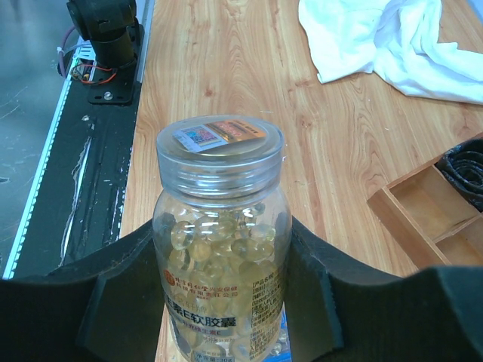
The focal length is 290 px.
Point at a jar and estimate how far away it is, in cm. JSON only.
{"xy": [222, 220], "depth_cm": 8.4}
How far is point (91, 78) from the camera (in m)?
0.497
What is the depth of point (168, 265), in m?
0.093
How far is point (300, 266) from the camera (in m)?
0.092
